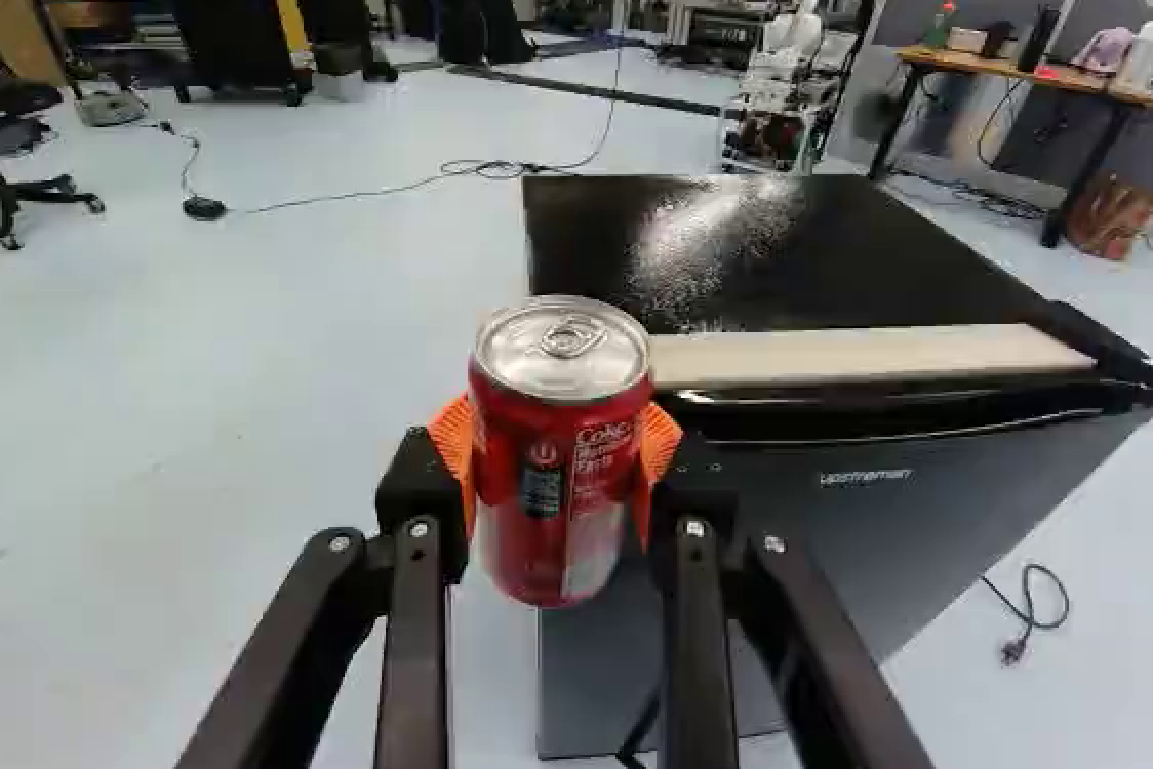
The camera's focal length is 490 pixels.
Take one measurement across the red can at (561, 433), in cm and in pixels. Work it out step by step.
Actual size ≈ 12.8 cm
Endpoints: (561, 296), (561, 605)
Apparent size = 605 - 296 = 309 px
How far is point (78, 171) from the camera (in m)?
2.603
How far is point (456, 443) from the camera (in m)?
0.161
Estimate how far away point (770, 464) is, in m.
0.342
